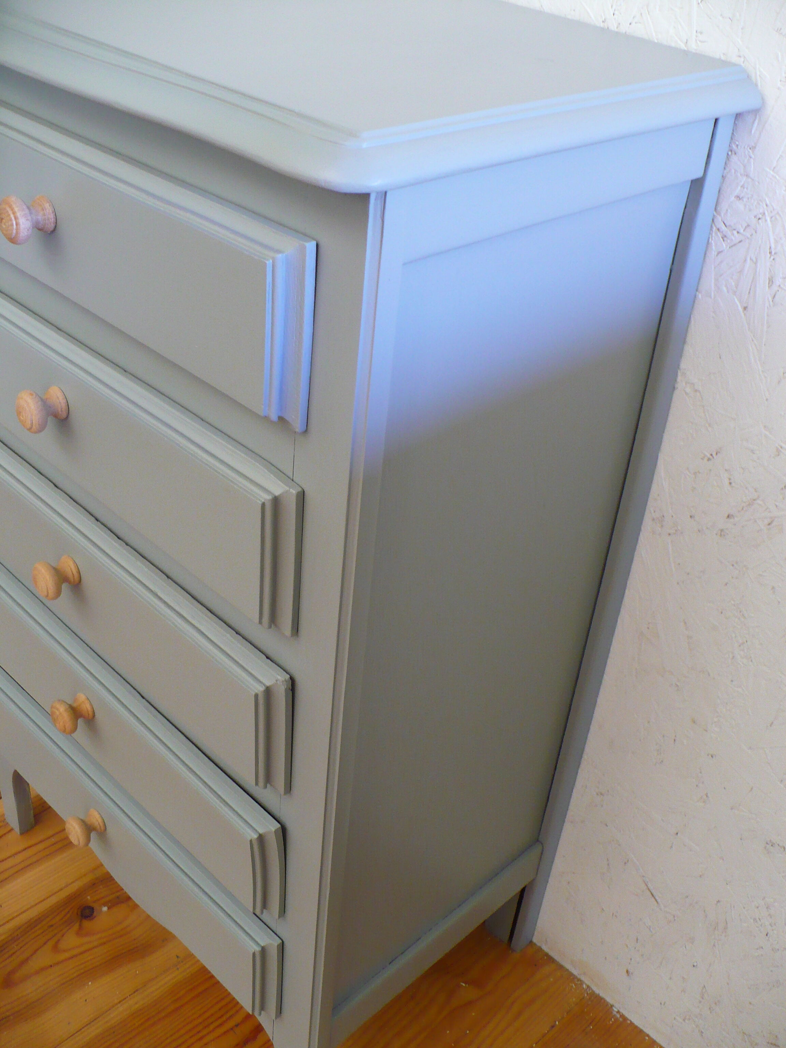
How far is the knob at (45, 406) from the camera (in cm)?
88.7
